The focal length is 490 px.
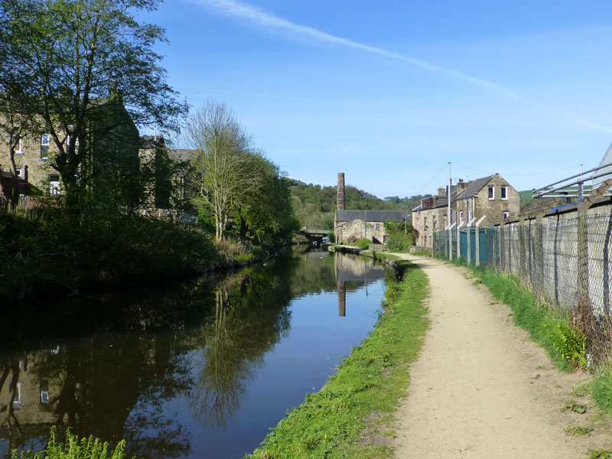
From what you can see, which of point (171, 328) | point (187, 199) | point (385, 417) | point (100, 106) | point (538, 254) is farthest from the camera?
point (187, 199)

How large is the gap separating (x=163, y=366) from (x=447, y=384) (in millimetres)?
5741

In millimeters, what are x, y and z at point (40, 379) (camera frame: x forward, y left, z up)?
(8734, 4677, -2639)

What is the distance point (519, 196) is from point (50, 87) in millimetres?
36565

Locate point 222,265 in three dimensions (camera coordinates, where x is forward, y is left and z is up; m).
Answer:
(30.92, 5.19, -2.27)

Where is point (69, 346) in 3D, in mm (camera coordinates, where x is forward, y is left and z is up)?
(11031, 5276, -2617)

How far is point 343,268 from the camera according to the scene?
120ft

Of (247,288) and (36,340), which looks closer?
(36,340)

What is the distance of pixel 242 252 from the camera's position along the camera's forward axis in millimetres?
35781

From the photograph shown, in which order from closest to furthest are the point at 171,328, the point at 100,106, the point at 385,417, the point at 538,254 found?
the point at 385,417, the point at 538,254, the point at 171,328, the point at 100,106

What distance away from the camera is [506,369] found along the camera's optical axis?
711cm

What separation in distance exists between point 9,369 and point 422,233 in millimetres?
48621

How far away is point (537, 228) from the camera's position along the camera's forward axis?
983 cm

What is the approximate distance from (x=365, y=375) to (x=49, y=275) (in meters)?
13.0

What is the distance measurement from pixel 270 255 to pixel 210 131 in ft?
57.9

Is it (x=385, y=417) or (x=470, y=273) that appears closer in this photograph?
(x=385, y=417)

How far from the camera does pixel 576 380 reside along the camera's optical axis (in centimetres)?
602

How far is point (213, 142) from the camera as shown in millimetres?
36094

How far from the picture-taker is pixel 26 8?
16.6 metres

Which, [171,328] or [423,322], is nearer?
[423,322]

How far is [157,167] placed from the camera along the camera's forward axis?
68.4 ft

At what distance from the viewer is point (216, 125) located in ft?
120

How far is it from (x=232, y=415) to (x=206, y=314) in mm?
8242
